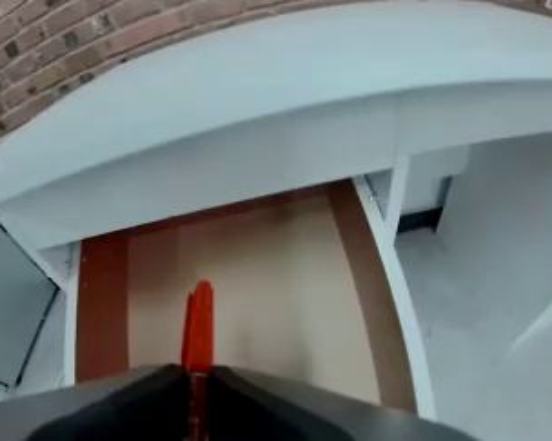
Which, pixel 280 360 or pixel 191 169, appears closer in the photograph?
pixel 191 169

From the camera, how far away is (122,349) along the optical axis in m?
0.267

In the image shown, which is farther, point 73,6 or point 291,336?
point 73,6

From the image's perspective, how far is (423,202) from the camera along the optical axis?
94.5 cm

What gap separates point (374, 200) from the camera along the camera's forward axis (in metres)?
0.245

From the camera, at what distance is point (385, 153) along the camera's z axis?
7.15 inches

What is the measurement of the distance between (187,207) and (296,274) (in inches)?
7.25

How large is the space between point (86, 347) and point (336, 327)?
262 millimetres

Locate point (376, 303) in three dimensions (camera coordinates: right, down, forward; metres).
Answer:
(0.097, 0.077, 0.258)

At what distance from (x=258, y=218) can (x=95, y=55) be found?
2.029 ft

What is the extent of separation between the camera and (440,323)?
77.5 cm

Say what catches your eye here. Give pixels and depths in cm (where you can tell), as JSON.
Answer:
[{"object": "white table", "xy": [342, 69]}, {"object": "open brown wooden drawer", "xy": [291, 293], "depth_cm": 31.5}]

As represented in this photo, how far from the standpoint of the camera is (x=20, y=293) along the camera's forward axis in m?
0.764

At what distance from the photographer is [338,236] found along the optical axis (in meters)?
0.345

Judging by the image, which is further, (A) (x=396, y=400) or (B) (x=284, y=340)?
(B) (x=284, y=340)

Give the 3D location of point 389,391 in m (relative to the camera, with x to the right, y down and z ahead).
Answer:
(0.115, 0.158, 0.240)

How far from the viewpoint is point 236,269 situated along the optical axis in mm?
331

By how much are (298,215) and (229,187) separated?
19.7 centimetres
